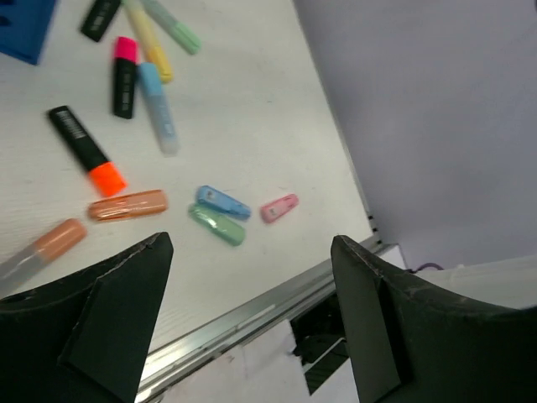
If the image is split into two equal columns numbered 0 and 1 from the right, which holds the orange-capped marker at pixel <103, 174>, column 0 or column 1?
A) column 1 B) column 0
A
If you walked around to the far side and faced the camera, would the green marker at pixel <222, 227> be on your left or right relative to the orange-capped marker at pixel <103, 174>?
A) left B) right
A
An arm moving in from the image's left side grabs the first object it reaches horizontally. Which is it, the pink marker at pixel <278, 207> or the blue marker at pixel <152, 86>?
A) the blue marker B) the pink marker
A
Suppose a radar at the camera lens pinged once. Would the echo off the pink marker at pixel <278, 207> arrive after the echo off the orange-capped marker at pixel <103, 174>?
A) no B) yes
B
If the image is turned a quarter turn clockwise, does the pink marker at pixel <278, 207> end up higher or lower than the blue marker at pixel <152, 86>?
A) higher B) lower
B
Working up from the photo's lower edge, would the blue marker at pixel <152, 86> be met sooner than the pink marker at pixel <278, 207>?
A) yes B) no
B
